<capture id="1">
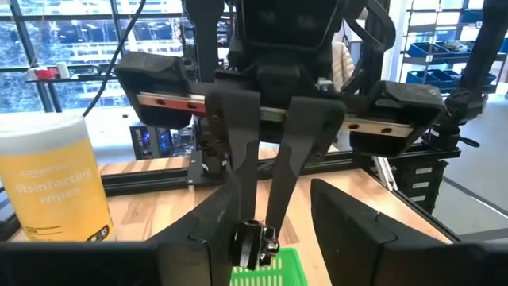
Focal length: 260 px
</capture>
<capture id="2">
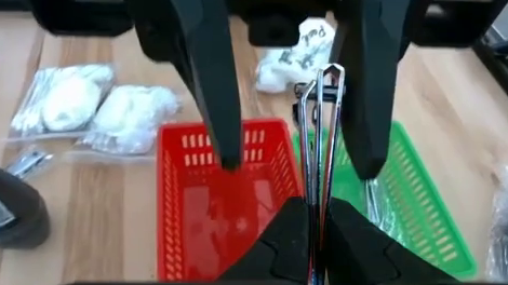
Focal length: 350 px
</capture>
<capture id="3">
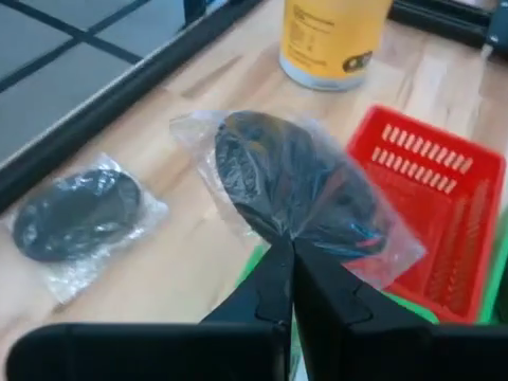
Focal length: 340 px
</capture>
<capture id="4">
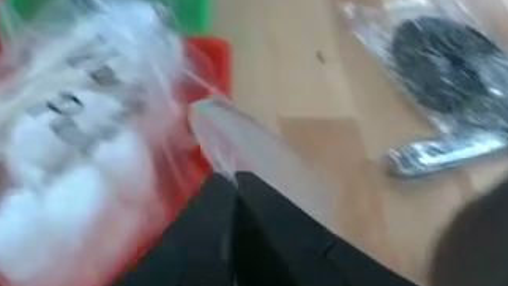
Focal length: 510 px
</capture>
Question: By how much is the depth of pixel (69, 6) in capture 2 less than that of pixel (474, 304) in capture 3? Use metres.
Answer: 0.047

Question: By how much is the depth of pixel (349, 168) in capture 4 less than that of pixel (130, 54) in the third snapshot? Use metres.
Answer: 1.498

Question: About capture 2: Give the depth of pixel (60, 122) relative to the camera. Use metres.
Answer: 0.348

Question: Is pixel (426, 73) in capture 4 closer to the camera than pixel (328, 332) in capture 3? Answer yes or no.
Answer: no

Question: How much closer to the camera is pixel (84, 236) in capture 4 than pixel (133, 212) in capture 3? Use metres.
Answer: 0.094

